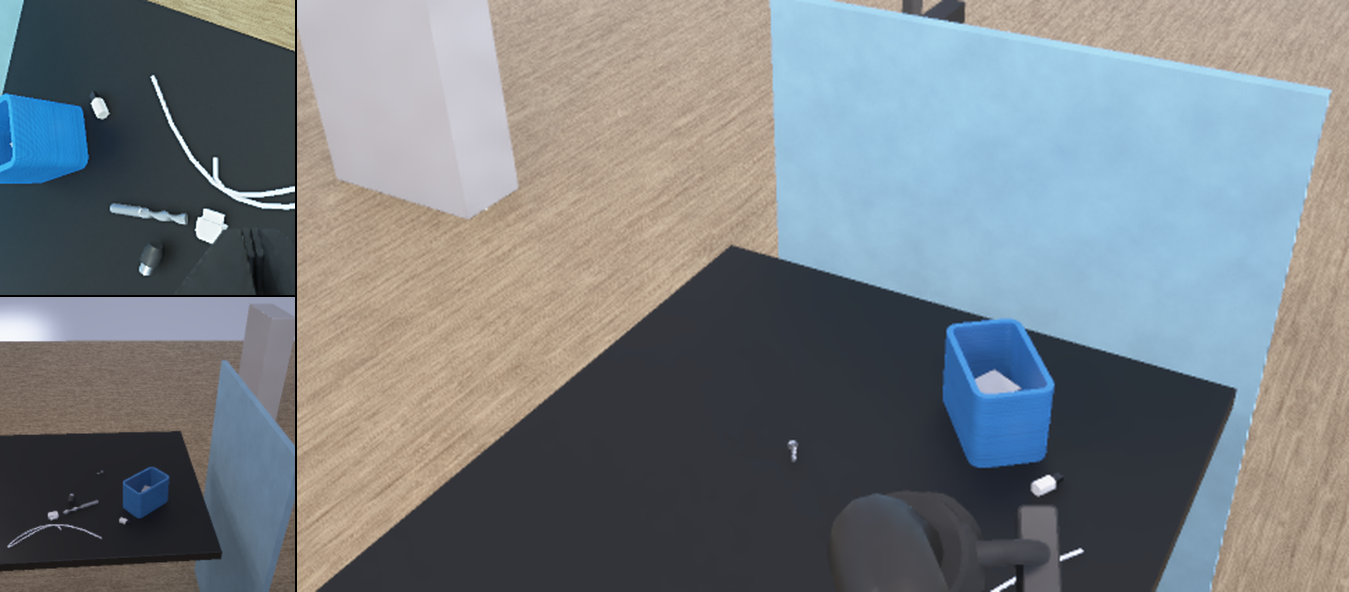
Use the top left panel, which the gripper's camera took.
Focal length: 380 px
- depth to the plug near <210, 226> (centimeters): 32.6
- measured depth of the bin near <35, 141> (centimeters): 43.8
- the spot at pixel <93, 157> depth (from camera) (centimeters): 47.1
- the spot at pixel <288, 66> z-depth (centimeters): 29.2
